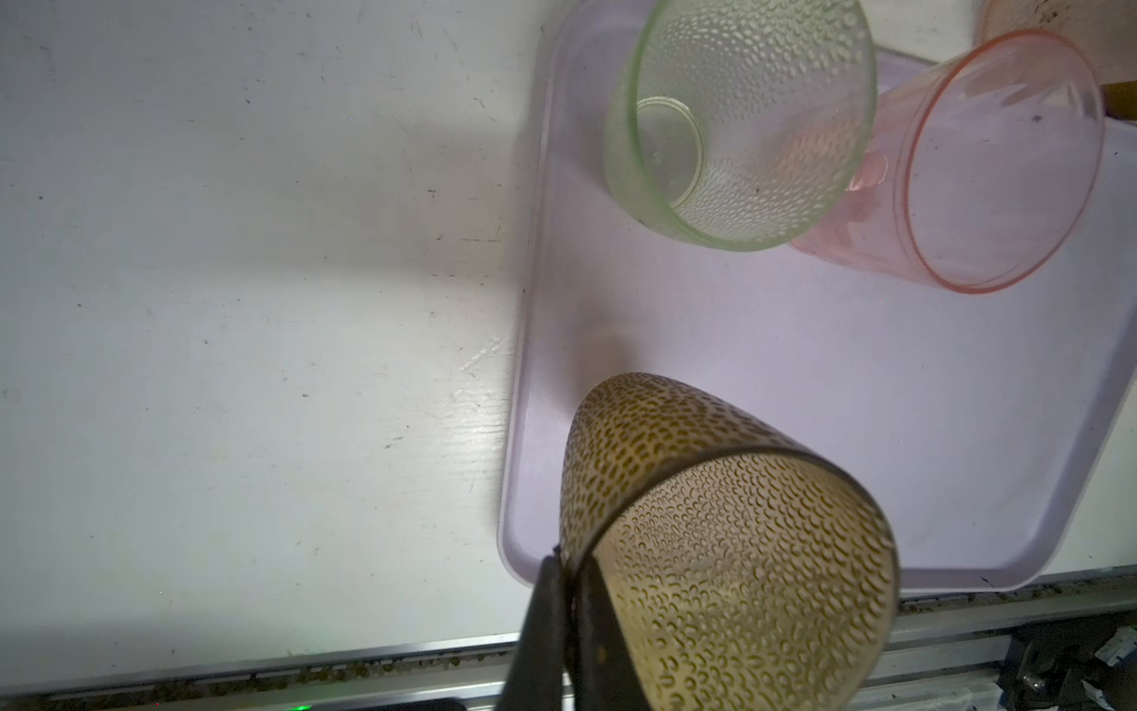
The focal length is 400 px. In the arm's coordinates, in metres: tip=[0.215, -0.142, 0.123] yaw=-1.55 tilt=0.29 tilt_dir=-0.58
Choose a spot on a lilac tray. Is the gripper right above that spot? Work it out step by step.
Lilac tray: at (957, 396)
Spot straight below the gripper: (525, 403)
Gap right in the picture ~ 0.259 m
Gap up in the picture ~ -0.010 m
Picture right, in the arm's axes = (cos(yaw), sin(yaw)) = (cos(-1.55), sin(-1.55)) = (0.021, -1.000)
Picture up, in the arm's axes = (-sin(yaw), cos(yaw)) = (1.000, 0.021)
Move = gap right * picture right + gap up * picture up = 0.259 * (0.021, -1.000) + (-0.010) * (1.000, 0.021) = (-0.005, -0.259) m
New position = tip + move = (0.215, -0.142) + (-0.005, -0.259) = (0.210, -0.401) m
Distance to move = sqrt((-0.005)**2 + (-0.259)**2) = 0.259 m
Lined up (within 0.02 m)? 0.259 >= 0.02, so no
